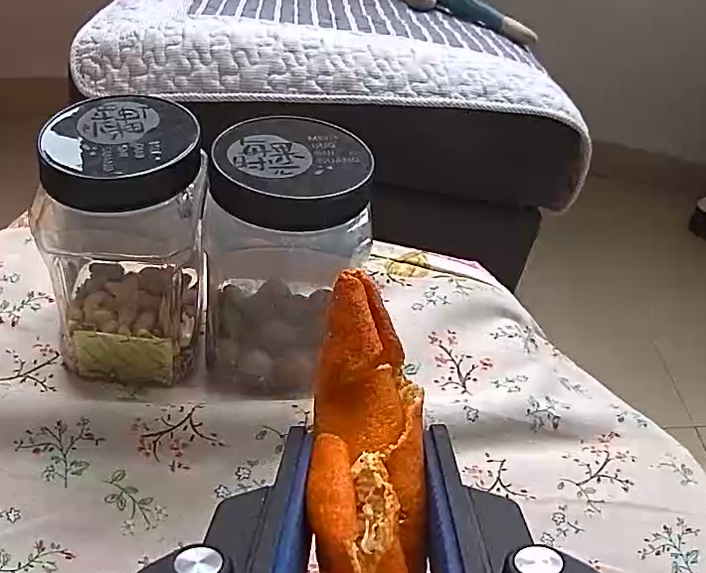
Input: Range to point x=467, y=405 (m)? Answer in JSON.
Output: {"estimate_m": 0.400}
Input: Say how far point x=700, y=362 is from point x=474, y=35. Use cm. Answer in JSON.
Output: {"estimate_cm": 64.7}
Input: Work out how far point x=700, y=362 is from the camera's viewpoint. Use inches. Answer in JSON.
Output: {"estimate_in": 35.6}
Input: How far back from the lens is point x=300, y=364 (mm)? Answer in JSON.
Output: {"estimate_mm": 392}
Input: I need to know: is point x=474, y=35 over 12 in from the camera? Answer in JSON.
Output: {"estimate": true}
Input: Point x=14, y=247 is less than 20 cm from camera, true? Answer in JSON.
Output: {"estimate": false}
